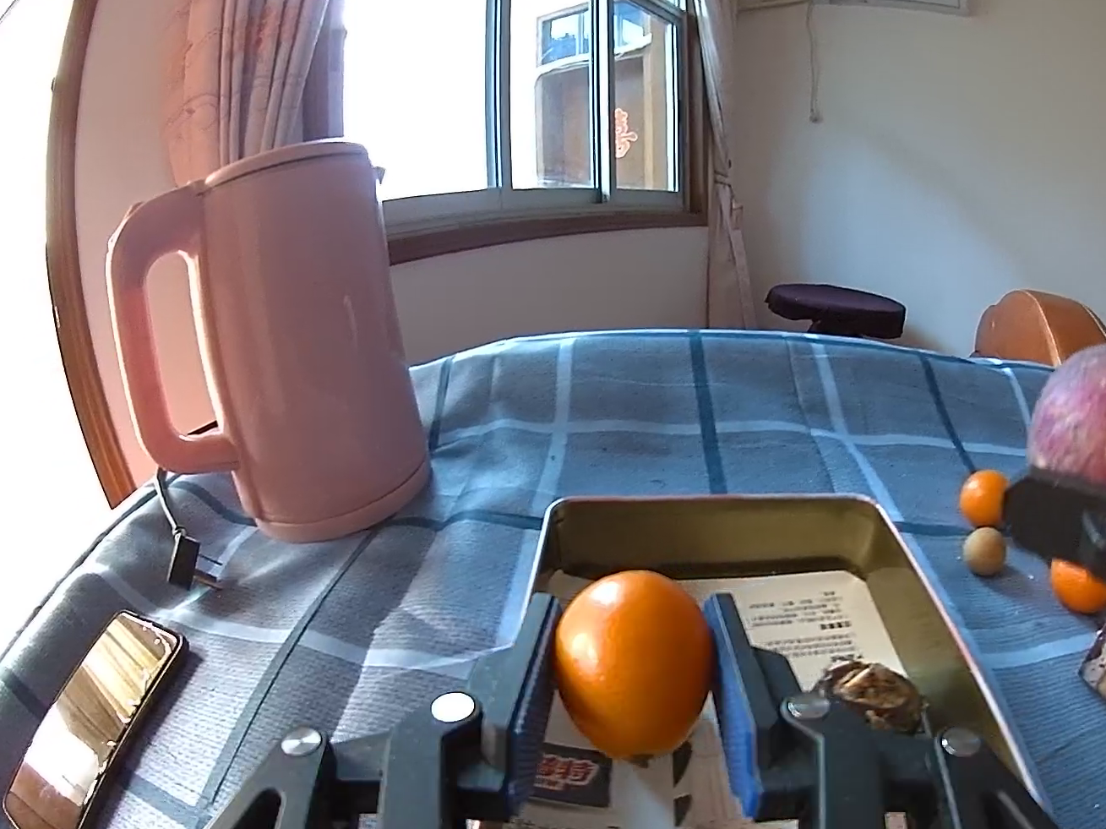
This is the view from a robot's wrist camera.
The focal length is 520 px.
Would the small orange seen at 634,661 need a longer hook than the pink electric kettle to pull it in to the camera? No.
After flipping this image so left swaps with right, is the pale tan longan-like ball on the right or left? Left.
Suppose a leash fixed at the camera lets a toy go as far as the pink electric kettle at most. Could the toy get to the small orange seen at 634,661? Yes.
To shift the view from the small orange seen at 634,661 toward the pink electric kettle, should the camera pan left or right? Left.
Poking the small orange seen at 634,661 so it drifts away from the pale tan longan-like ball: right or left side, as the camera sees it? Right.
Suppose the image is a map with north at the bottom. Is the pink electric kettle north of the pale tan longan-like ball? No.
